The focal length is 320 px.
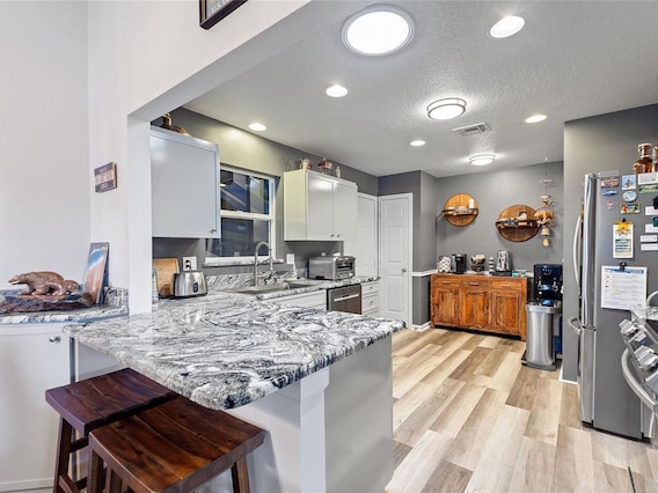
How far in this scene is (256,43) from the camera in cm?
110

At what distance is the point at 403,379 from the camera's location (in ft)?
9.83

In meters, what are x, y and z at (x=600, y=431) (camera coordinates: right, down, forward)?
(1.83, 1.24, 2.10)

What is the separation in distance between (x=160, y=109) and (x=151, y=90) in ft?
0.38

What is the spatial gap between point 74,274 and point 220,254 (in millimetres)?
1137

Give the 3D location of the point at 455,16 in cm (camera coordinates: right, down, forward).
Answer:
(63, -114, 156)

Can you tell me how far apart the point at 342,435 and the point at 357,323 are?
1.39 ft

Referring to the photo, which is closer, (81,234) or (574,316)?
(81,234)

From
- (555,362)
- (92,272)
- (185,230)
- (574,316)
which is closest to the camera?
(92,272)

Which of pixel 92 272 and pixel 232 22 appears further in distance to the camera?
pixel 92 272

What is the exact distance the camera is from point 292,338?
1.14 m

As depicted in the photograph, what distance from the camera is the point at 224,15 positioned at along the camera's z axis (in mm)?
1142

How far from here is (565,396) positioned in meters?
2.61

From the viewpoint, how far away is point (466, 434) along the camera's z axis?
2.11 meters

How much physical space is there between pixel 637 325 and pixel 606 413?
0.85 meters

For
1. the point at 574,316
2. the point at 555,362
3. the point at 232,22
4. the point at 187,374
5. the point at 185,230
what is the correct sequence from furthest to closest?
the point at 555,362
the point at 574,316
the point at 185,230
the point at 232,22
the point at 187,374

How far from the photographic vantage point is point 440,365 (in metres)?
3.33

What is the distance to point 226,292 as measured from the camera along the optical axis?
110 inches

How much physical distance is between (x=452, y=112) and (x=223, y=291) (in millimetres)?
2459

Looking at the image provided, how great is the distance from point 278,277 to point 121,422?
237 centimetres

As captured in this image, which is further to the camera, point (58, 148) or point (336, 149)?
point (336, 149)

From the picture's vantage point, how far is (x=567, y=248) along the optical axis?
2757 mm

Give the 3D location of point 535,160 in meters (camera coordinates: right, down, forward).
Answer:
(2.77, -1.15, 4.20)
